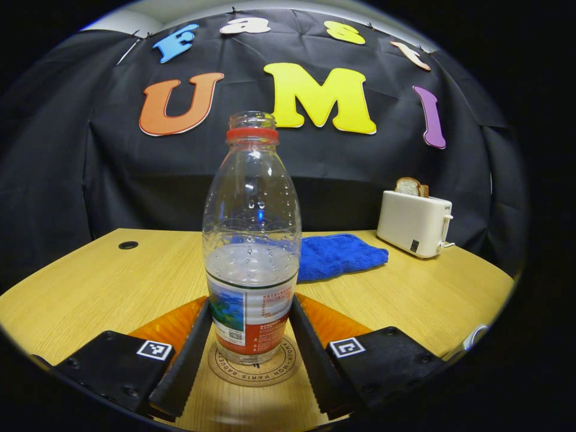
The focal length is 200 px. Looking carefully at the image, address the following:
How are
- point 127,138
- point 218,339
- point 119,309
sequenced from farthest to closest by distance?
point 127,138 > point 119,309 > point 218,339

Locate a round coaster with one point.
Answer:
[254,369]

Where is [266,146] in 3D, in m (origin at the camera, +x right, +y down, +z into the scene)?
(-0.011, -0.044, 0.100)

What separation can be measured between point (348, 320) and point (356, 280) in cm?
21.6

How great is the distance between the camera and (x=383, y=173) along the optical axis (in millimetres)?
526

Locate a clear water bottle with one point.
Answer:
[251, 228]

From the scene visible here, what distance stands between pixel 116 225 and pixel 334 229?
73.3 cm

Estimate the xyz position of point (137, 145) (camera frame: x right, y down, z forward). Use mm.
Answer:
(-454, -261, 422)

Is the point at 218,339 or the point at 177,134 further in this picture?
the point at 177,134

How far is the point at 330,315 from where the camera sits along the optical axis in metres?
0.106

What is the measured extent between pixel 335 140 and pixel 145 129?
57.7cm

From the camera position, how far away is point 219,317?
10.2cm

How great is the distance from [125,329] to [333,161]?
1.877 feet

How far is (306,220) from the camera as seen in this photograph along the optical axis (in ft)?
1.719

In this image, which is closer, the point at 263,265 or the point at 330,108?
the point at 263,265

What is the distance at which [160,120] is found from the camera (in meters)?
0.425

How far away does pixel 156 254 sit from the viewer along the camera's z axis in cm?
31.9

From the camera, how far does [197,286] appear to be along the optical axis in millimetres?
244

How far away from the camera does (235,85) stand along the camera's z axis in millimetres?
440
